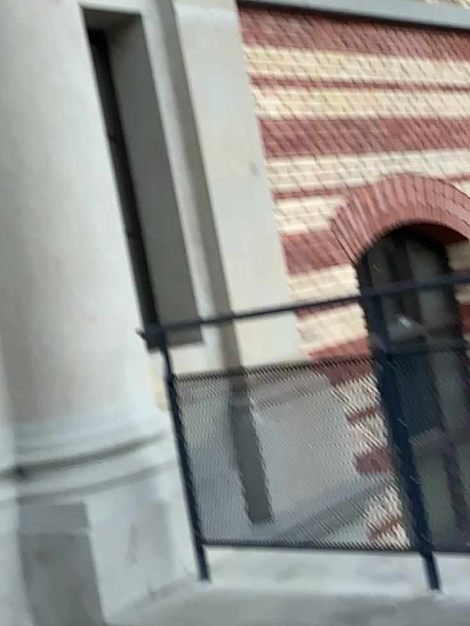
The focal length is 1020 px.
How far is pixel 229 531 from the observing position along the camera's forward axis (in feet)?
13.3

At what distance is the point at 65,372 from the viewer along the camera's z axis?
4281 millimetres

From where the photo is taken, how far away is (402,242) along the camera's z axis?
333 cm

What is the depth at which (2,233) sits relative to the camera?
167 inches

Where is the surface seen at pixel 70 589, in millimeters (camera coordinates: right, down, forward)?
(-625, 1048, 4052)

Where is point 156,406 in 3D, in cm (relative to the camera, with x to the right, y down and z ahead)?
(-32, 38, 433)

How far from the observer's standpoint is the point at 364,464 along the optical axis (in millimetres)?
3587

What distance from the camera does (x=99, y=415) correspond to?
14.1ft

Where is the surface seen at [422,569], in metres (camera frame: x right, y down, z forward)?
(0.62, 0.85, 3.47)

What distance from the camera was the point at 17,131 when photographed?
4.21 meters

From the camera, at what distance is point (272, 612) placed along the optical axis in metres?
3.49

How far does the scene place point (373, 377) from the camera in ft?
11.4
